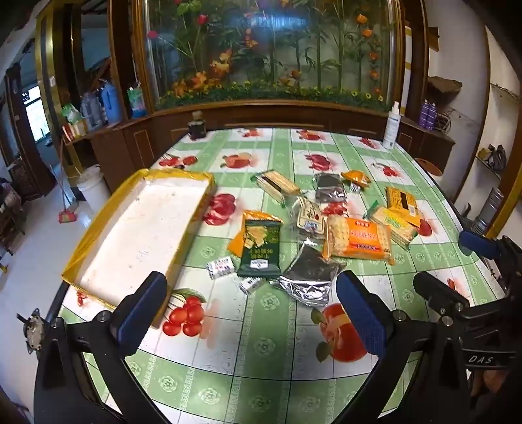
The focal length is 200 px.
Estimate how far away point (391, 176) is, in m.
0.425
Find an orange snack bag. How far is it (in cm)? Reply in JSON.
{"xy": [352, 237], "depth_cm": 25.0}
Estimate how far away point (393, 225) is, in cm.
27.9
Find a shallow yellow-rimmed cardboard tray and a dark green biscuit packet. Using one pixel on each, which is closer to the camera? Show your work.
Shallow yellow-rimmed cardboard tray: pixel (107, 245), depth: about 29.8 cm
Dark green biscuit packet: pixel (260, 258), depth: about 24.3 cm
Compare the depths: 24.3 < 29.8
Closer to the camera: dark green biscuit packet
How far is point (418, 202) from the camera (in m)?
0.348
